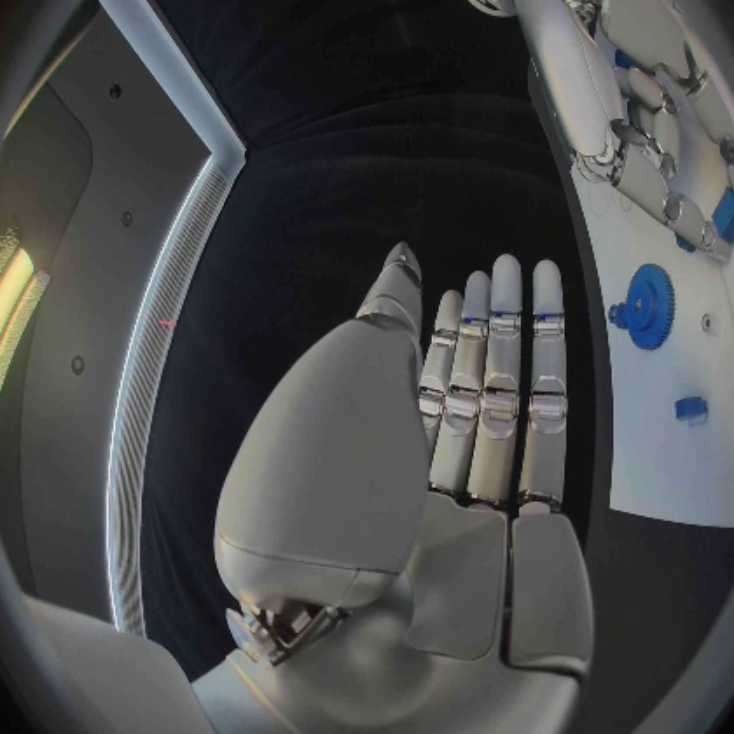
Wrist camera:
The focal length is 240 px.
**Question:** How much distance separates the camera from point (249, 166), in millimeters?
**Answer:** 1264 mm.

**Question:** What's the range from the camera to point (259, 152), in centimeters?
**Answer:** 127.2 cm.

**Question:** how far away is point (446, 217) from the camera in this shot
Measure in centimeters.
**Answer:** 65.0 cm.

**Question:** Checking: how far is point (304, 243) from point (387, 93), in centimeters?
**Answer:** 90.3 cm.

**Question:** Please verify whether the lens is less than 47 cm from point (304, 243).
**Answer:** No.

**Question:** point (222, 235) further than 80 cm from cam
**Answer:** Yes.

